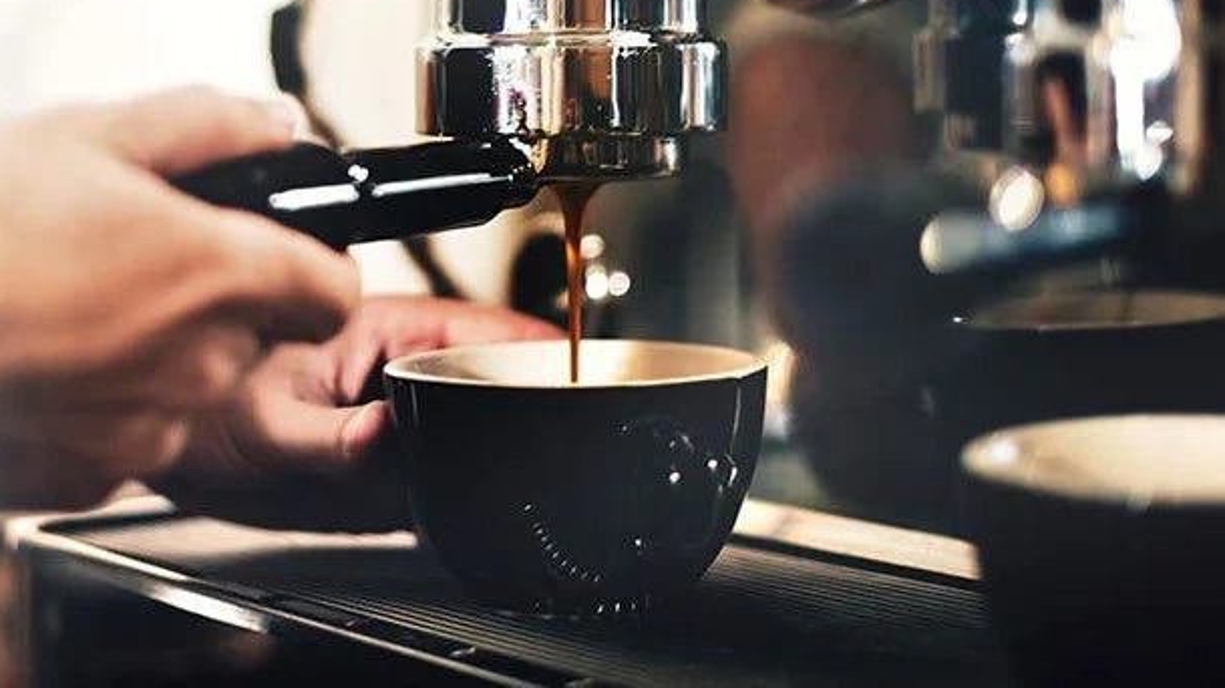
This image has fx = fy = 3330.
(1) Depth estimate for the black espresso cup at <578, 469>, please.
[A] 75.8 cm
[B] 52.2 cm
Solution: A
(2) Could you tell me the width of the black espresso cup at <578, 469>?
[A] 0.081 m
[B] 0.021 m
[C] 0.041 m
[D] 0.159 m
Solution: A
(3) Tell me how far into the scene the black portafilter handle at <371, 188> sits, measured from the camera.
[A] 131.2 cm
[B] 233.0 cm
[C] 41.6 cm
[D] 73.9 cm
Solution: D
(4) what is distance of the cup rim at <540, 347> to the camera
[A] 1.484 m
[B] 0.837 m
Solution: B
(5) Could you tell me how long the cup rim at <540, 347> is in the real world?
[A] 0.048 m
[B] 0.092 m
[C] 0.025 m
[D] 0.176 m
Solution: B
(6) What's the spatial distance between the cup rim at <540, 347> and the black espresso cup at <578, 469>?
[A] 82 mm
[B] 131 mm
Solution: A
